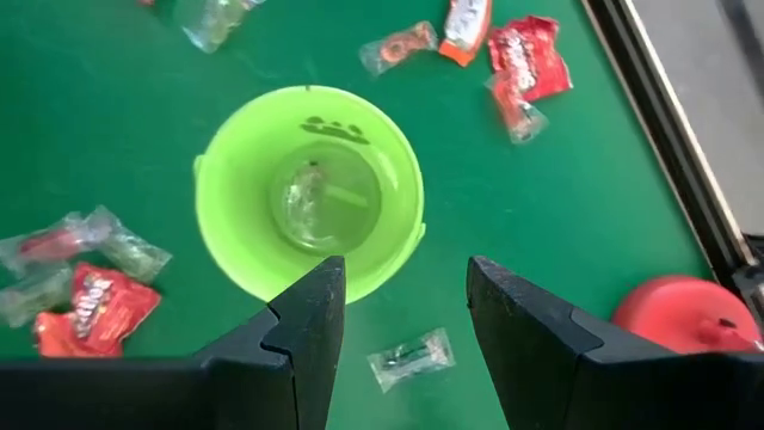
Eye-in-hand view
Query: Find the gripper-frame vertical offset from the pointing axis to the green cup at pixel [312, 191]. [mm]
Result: 49 down
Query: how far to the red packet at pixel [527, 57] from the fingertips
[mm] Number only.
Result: 332
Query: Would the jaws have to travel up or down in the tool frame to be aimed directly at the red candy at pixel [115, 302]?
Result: down
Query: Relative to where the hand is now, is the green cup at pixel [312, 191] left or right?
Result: left
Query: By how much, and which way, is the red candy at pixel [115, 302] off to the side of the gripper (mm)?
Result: 248 to the left
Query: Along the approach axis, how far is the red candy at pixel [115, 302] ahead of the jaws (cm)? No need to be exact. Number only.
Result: 20
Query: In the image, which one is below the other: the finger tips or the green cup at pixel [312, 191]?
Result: the finger tips
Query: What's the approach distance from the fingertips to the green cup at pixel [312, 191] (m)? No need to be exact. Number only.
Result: 0.24
